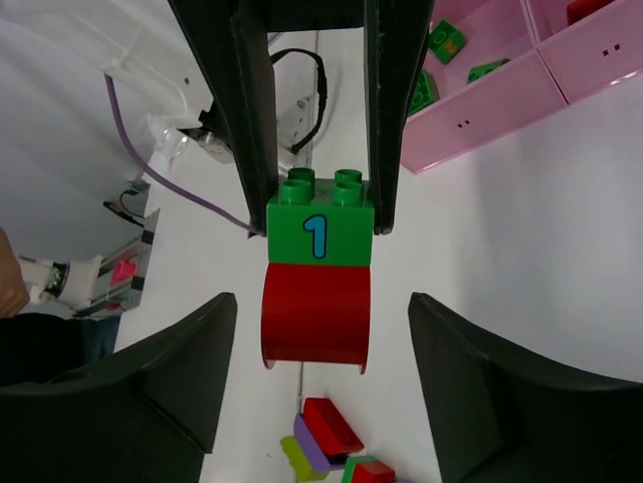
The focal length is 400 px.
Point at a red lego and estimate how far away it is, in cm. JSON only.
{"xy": [327, 425], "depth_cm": 36.3}
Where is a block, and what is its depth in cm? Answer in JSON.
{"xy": [319, 218], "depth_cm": 11.6}
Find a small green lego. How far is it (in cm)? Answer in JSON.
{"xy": [425, 95], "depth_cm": 40.4}
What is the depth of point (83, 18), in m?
0.341
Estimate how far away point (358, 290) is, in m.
0.118
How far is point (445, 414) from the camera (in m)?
0.109
